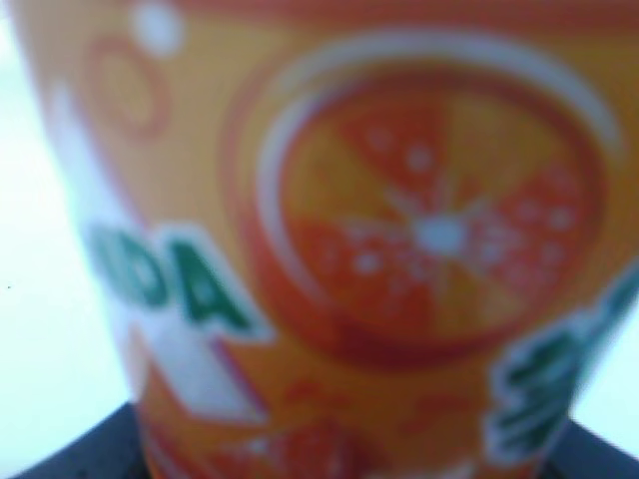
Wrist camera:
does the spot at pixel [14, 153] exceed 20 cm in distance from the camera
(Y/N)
Y.
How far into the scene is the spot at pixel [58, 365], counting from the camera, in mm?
192 mm.
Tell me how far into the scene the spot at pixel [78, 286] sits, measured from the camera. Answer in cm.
22.6 cm.
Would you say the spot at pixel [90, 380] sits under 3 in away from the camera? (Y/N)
N.
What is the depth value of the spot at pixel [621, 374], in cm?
18.7 cm.
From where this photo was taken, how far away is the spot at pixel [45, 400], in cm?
18.0 cm.
